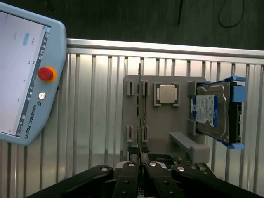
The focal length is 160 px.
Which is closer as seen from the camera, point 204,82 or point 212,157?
point 204,82

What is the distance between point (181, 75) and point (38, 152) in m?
0.41

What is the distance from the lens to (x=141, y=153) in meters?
0.14

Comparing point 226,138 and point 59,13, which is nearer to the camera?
point 226,138

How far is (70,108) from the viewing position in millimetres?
401

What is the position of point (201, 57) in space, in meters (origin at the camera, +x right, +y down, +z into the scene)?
(0.181, -0.113, 0.417)

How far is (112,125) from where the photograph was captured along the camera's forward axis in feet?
1.33

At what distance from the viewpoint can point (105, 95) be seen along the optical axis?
0.41 meters

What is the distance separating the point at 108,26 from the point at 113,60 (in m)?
0.97

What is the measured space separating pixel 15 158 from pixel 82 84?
0.24 metres

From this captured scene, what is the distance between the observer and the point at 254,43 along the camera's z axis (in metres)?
1.32

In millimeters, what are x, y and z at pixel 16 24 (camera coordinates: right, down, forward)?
(-262, -173, 365)

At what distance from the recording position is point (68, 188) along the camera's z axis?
0.08m

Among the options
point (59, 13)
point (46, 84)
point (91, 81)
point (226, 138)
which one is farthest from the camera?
point (59, 13)

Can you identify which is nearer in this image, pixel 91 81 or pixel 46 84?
pixel 46 84

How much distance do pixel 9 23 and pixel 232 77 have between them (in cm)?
47.3

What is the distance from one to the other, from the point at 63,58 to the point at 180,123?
0.32 m

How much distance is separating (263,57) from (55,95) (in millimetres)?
548

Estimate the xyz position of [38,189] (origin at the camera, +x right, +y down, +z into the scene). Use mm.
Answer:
(-231, 220, 400)

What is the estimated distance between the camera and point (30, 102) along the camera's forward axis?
0.36 m

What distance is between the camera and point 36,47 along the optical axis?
365 millimetres

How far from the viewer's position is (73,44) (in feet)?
1.30

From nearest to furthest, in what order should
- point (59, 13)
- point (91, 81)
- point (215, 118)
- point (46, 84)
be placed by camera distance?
point (215, 118), point (46, 84), point (91, 81), point (59, 13)
